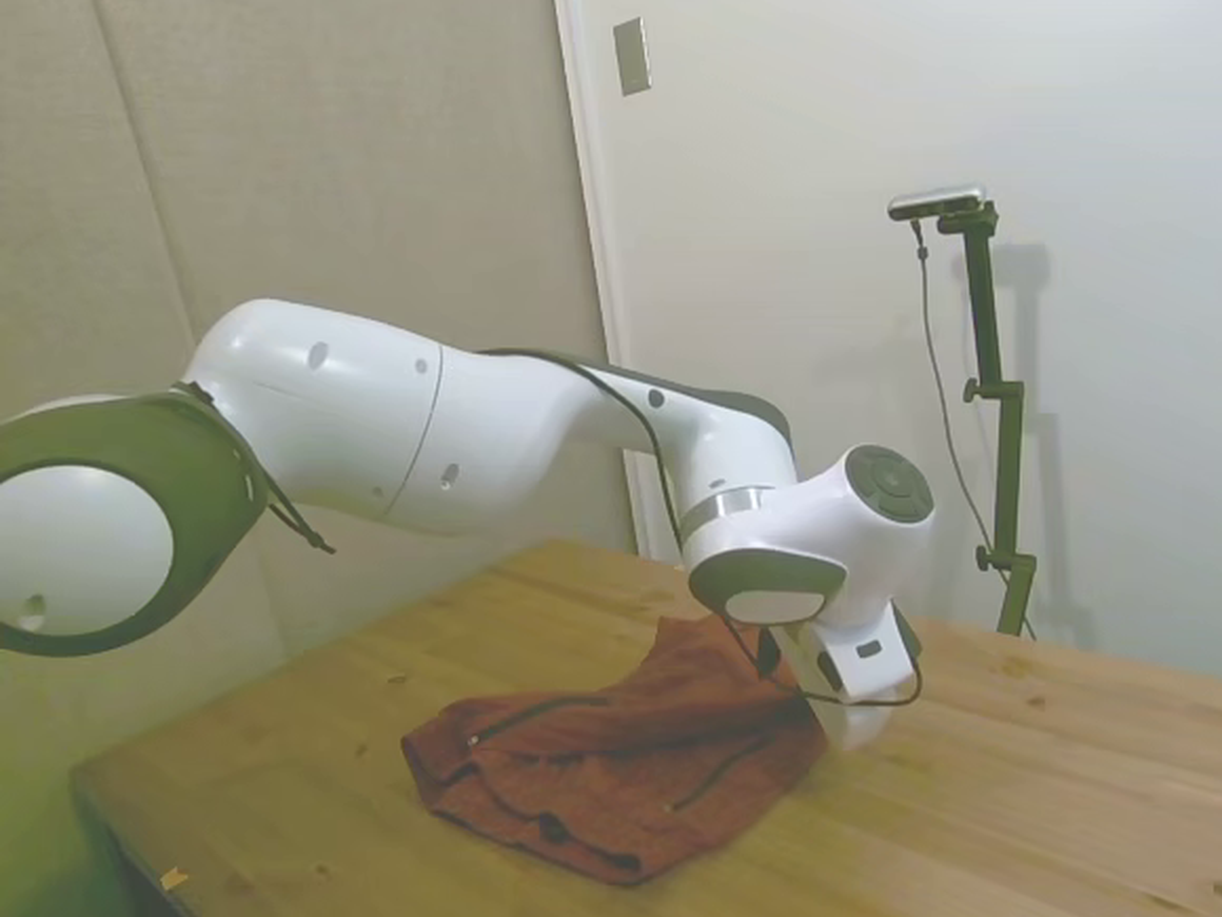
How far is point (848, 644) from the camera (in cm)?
63.9
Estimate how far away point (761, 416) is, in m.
0.635
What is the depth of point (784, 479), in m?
0.602
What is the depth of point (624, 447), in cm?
62.1
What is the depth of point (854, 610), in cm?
62.1
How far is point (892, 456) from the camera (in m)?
0.578
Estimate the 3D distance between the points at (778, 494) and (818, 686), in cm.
21.8
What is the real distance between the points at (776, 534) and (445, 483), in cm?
22.7
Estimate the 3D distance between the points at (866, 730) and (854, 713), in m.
0.029
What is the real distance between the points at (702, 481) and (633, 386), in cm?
8.4
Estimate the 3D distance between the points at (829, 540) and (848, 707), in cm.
16.6
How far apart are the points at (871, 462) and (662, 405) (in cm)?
15.3
